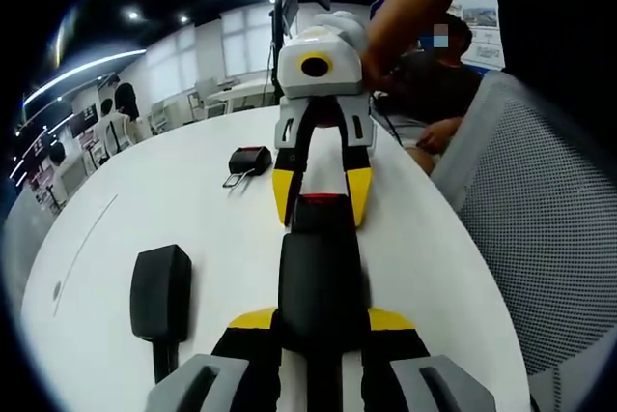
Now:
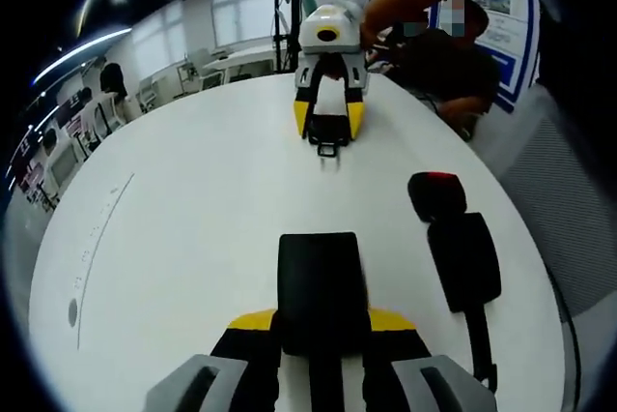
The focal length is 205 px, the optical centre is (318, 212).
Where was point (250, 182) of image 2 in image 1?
[179, 199]
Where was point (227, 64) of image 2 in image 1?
[230, 95]
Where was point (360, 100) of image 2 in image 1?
moved
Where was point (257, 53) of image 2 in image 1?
[258, 86]
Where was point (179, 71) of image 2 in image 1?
[189, 98]
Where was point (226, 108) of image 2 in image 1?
[196, 140]
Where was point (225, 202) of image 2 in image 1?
[160, 213]
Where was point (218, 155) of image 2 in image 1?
[171, 179]
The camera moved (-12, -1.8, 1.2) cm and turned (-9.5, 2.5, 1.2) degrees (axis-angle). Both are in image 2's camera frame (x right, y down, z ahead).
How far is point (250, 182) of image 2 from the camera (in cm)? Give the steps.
Same point in image 1: (179, 199)
Lens distortion: too large to triangulate
Depth ~ 19.2 cm
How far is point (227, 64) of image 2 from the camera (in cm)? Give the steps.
Same point in image 1: (230, 95)
Lens distortion: too large to triangulate
Depth ~ 136.7 cm
